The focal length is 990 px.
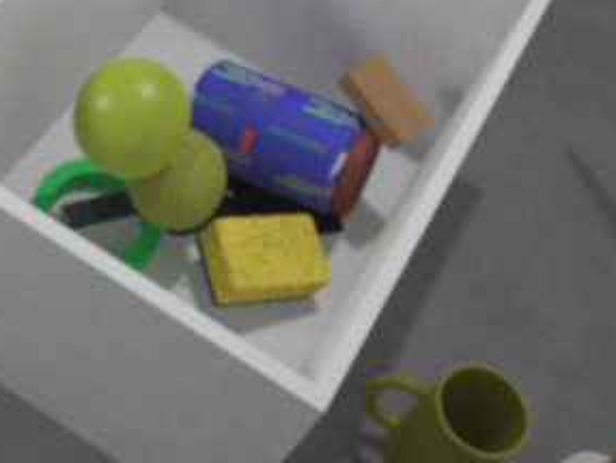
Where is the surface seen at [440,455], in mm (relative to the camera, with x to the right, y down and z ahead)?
(88, 151, 684)

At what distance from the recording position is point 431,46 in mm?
819

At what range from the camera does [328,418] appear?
754 mm

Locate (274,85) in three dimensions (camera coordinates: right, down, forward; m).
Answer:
(-0.027, -0.117, 0.791)

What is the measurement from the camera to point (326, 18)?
2.774ft

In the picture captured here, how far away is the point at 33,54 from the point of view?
2.253ft

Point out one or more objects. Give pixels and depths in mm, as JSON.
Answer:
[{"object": "sponge", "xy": [261, 259], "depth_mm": 746}, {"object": "jar", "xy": [285, 136], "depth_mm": 768}, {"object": "mug", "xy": [429, 442], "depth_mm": 687}, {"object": "block", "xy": [384, 100], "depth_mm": 765}]

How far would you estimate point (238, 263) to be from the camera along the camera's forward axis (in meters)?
0.733

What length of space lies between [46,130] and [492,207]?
0.401 metres

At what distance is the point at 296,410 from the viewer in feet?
1.703

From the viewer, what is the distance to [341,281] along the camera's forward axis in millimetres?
820

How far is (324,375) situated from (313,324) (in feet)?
0.891

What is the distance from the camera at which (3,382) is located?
0.683 meters
